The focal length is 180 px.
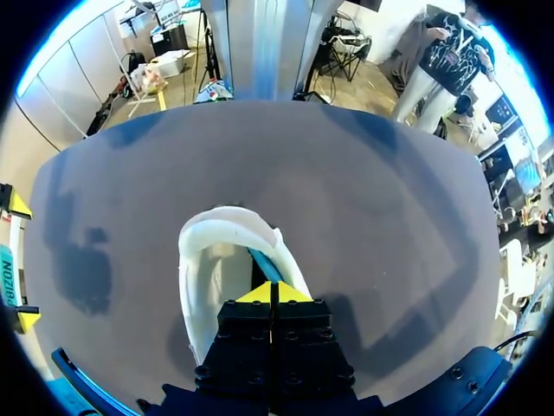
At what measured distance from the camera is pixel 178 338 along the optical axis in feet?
0.511

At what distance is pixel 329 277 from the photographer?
0.193 m

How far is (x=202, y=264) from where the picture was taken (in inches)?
4.16

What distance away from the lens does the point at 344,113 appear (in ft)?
0.895

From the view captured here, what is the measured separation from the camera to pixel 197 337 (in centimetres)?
9.0

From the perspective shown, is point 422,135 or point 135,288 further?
point 422,135

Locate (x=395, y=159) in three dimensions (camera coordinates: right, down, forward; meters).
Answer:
(0.202, -0.089, 0.253)

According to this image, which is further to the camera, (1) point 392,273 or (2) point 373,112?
(2) point 373,112

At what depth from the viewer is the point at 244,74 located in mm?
464

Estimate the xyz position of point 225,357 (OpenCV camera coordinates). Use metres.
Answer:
(-0.019, 0.054, 0.051)

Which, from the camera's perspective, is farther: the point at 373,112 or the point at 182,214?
the point at 373,112

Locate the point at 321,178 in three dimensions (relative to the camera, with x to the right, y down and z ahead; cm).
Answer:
(5.9, -4.4, 22.8)

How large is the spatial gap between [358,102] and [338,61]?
72.9cm

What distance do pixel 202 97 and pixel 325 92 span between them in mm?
1154

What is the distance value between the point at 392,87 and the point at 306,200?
263.8 centimetres

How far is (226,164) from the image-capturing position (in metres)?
0.224

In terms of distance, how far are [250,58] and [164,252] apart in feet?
1.764

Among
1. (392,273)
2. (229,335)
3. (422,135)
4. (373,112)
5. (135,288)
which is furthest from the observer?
(373,112)

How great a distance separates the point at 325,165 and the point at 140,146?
0.289 meters

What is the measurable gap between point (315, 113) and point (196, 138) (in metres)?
0.190

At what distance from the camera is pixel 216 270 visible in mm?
115

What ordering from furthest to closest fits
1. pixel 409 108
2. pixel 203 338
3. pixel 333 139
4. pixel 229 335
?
pixel 409 108, pixel 333 139, pixel 203 338, pixel 229 335

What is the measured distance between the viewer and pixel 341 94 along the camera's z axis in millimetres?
1406
